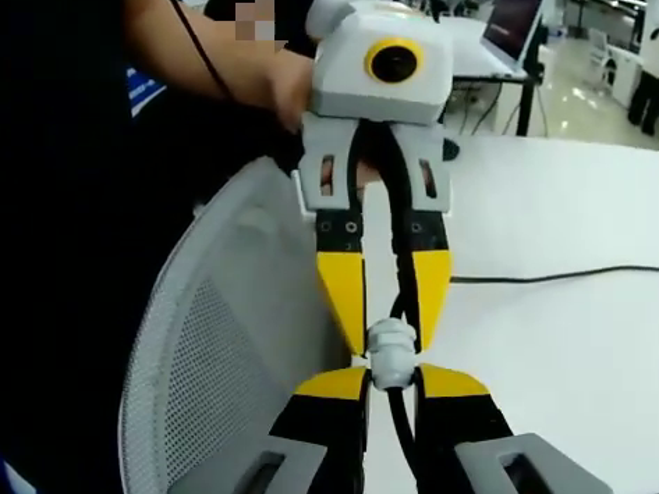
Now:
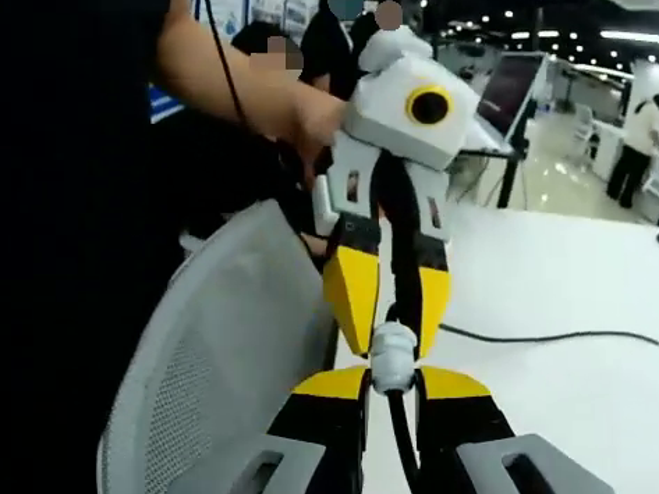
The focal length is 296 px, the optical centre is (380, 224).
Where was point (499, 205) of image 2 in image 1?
[518, 132]
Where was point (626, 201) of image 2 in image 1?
[648, 127]
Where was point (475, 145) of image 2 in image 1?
[485, 71]
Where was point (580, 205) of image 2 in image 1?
[601, 131]
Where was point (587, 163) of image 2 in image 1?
[605, 88]
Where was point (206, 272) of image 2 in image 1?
[212, 235]
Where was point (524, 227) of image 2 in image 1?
[543, 157]
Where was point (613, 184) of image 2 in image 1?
[634, 110]
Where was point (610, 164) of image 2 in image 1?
[629, 90]
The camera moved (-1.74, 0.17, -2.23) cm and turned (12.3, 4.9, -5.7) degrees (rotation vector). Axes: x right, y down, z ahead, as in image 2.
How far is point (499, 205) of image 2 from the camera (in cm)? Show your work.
Match in image 1: (518, 132)
Lens distortion: too large to triangulate
Estimated depth ≈ 83.2 cm
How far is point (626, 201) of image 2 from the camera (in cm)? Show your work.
Match in image 1: (648, 127)
Lens distortion: too large to triangulate
Estimated depth ≈ 258.8 cm
